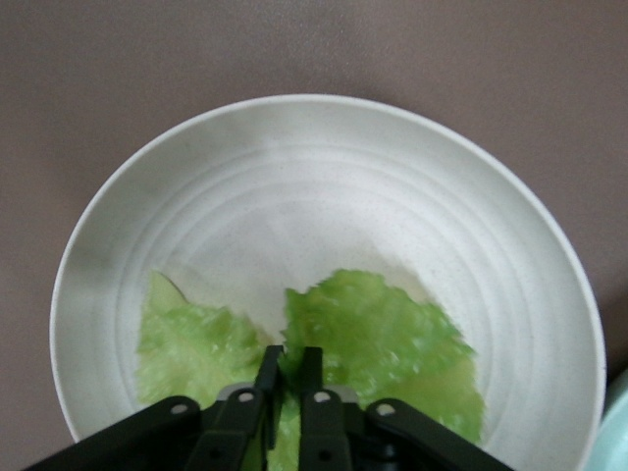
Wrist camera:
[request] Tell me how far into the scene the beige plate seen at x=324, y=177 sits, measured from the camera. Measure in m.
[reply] 0.158m.
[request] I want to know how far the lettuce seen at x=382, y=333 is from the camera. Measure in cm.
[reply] 15.7cm.
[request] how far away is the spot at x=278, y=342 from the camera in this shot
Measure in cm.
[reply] 17.9cm.
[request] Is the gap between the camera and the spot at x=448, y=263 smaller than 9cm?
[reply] No.
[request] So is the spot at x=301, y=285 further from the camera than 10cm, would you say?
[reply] Yes.
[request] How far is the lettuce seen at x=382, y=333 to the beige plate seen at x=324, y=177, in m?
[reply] 0.069m.
